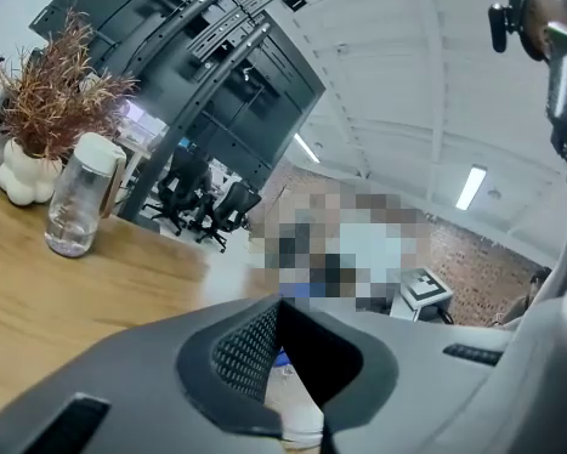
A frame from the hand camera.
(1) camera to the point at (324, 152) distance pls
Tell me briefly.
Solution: Maybe 4.22m.
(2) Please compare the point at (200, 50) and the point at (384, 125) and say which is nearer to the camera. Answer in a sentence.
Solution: The point at (200, 50) is closer.
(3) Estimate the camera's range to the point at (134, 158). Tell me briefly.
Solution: Looks like 1.58m.
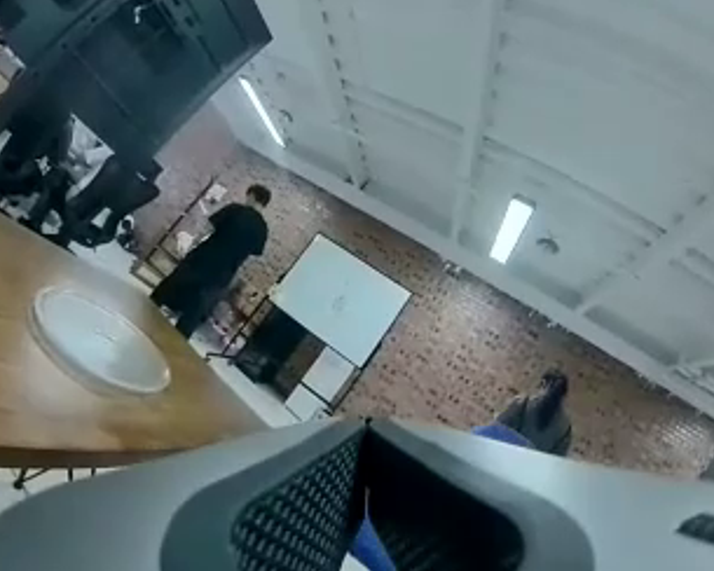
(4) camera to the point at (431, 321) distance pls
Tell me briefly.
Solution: Maybe 3.94m.
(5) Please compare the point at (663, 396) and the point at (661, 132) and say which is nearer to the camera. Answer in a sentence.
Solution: The point at (661, 132) is closer.
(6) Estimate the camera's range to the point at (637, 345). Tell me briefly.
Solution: Looks like 3.59m.
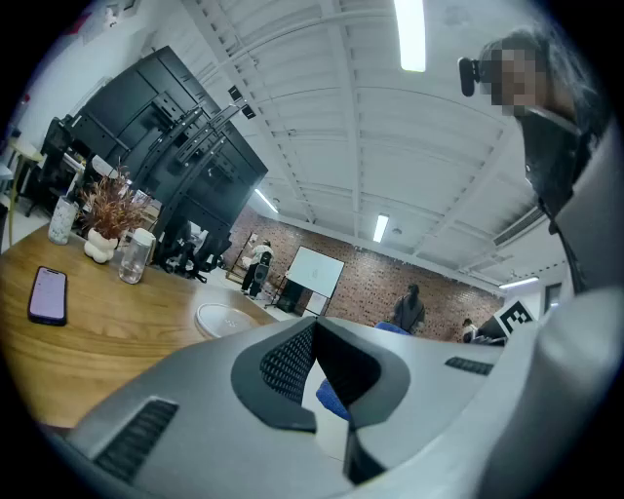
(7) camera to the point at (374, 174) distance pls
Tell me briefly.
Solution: Maybe 2.16m.
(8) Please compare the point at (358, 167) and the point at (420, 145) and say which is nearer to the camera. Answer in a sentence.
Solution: The point at (420, 145) is closer.
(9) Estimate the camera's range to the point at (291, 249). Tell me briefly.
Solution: Looks like 4.39m.
